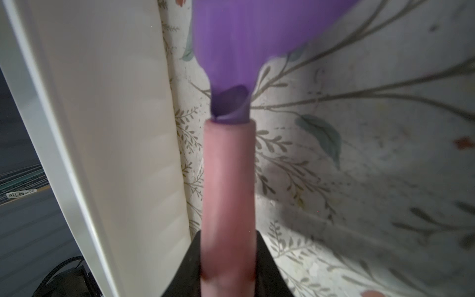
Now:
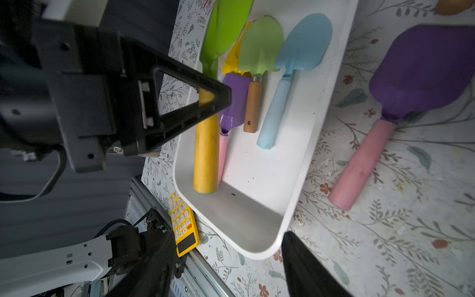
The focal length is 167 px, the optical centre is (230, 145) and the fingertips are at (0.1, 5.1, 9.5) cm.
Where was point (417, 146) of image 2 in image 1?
[311, 113]
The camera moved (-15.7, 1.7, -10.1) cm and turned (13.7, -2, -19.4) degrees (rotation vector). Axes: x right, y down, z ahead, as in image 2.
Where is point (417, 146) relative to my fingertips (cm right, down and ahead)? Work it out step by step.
In image 1: (311, 113)
Lens distortion: small
With the camera's turn undone = (311, 113) rotated by (-13.7, 2, 19.4) degrees = (318, 183)
Parallax in x = 318 - 417 = -99 px
Pixels from centre = 318 - 230 = 88 px
Depth = (focal length × move right - pixels from centre × move ahead) / parallax = (167 × (-15.7) - 88 × (-10.1)) / (-99) = (-2621.9 - (-888.8)) / (-99) = -1733.1 / (-99) = 17.5 cm
Right of the camera ≈ 19.8 cm
Down from the camera ≈ 0.1 cm
Offset = (right, down, depth) - fingertips = (19.8, 0.1, 17.5) - (0.1, 5.1, 9.5) = (19.7, -5.0, 8.0) cm
If I closed now, would that point be between the fingertips? no
